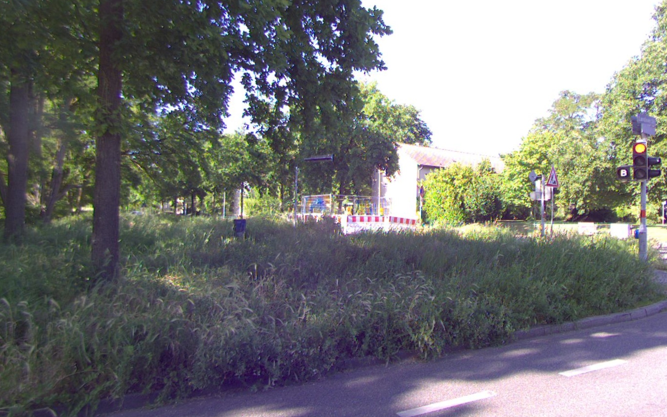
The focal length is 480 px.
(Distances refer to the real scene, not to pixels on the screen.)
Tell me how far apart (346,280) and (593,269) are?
409cm

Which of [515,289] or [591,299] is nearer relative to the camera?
[515,289]

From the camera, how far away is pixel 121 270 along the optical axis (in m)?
7.09

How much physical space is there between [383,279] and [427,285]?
932mm

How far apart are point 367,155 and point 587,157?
1443cm

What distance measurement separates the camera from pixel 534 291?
6189mm

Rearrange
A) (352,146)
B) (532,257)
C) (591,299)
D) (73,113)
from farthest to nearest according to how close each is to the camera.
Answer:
(352,146) → (532,257) → (591,299) → (73,113)

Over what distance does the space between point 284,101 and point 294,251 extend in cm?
234

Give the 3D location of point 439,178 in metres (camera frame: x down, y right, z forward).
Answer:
(-2.83, 10.51, 47.32)

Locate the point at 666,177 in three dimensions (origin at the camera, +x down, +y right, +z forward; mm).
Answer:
(-1803, 20284, 28166)

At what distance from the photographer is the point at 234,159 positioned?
135 ft

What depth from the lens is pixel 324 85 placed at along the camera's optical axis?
6.06 meters

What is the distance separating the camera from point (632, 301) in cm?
759

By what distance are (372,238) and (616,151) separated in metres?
28.2

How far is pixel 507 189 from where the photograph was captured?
40.4m

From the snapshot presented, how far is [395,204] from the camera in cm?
6075

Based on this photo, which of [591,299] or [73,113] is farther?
[591,299]

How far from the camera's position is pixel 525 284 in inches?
241

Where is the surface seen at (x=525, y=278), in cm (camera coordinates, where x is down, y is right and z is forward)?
(103, 291, 718)

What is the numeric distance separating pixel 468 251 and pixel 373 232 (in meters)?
2.18

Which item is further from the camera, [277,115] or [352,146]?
[352,146]

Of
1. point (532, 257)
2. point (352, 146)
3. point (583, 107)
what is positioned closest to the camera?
point (532, 257)

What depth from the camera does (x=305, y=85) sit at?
22.4 feet
